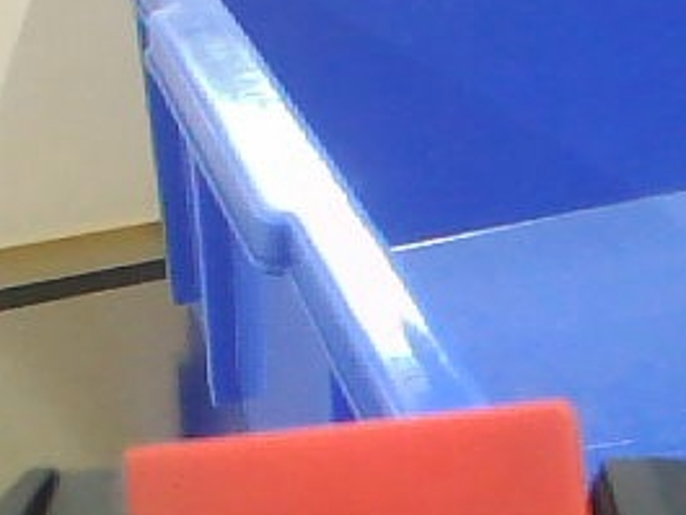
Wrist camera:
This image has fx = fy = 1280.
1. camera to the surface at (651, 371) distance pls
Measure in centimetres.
The surface at (651, 371) sits about 48.9 centimetres away.
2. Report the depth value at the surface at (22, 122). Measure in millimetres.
Somewhere near 527 millimetres.
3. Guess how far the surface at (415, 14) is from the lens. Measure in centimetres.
Close to 50.3 centimetres.
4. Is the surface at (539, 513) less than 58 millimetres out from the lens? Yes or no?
No.
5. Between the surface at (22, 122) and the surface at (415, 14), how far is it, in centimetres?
That's roughly 16.7 centimetres.
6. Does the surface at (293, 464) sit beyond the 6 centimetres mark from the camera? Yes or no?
Yes.
